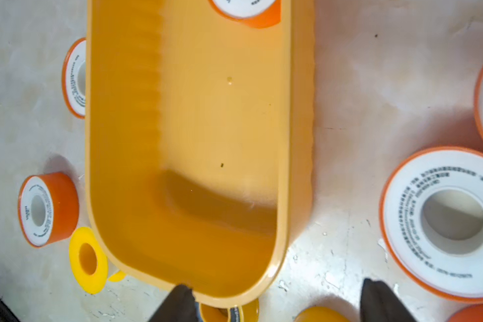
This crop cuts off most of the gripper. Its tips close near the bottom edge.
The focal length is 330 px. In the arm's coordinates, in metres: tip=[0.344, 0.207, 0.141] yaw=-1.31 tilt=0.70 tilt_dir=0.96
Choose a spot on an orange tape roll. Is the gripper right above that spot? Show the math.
Orange tape roll: pixel (47, 204)
Going straight down, the gripper lands at: (379, 210)
Gap right in the image ≈ -0.332 m
Gap up in the image ≈ -0.026 m
Image right, in the arm's axes = (cos(yaw), sin(yaw)) = (cos(-1.31), sin(-1.31)) = (0.258, -0.966)
Image up, in the arm's axes = (-sin(yaw), cos(yaw)) = (0.966, 0.258)
Move = gap right · image right + gap up · image up = -0.332 · (0.258, -0.966) + (-0.026) · (0.966, 0.258) = (-0.111, 0.314) m
Goal = tip + move = (0.344, 0.207) + (-0.111, 0.314) = (0.233, 0.521) m
Length of the move = √((-0.111)² + 0.314²) = 0.333 m
Lined up (within 0.02 m)? 0.333 ≥ 0.02, so no
